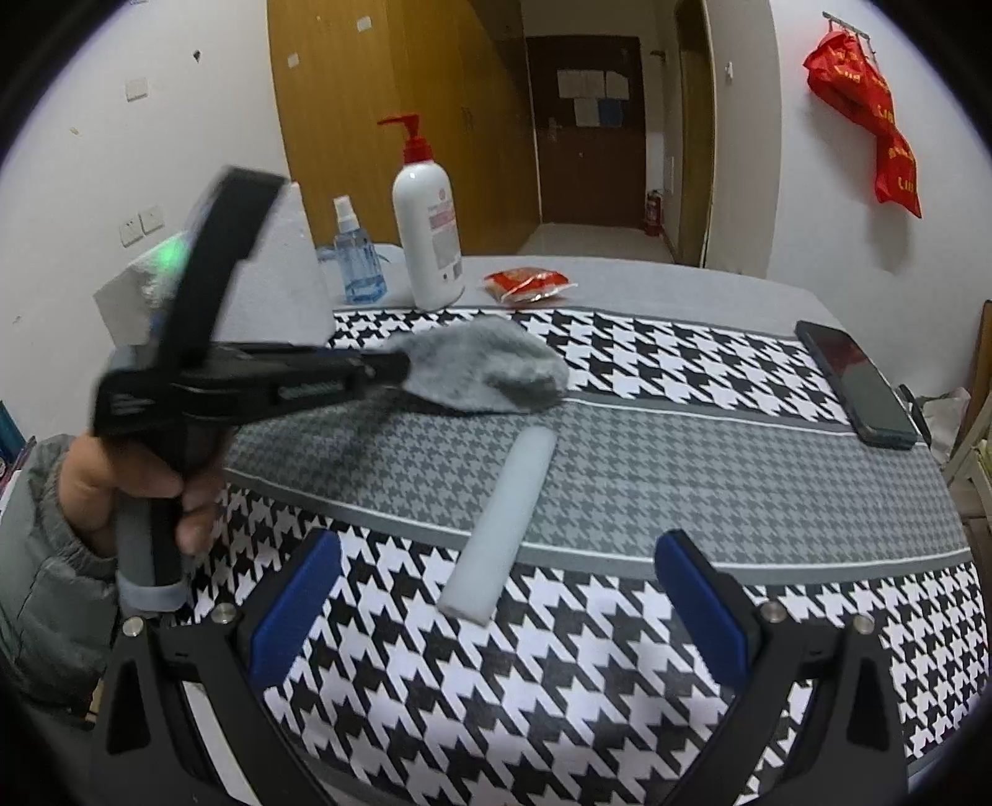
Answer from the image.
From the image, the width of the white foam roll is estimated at 0.9 inches.
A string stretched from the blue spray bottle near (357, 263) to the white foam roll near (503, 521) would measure 13.8 inches.
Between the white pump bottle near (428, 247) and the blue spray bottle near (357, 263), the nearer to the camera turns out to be the white pump bottle.
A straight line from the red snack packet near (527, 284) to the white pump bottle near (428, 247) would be 3.9 inches long.
